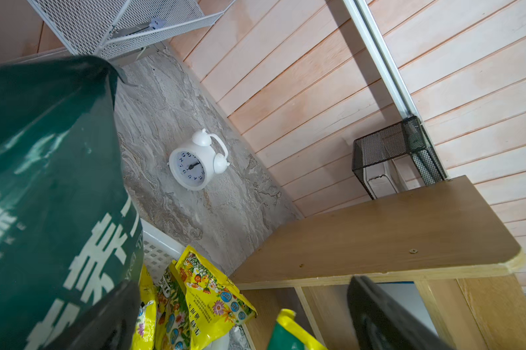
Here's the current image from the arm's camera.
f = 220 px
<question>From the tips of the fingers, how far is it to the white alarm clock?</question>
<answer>My estimate: 33 centimeters.</answer>
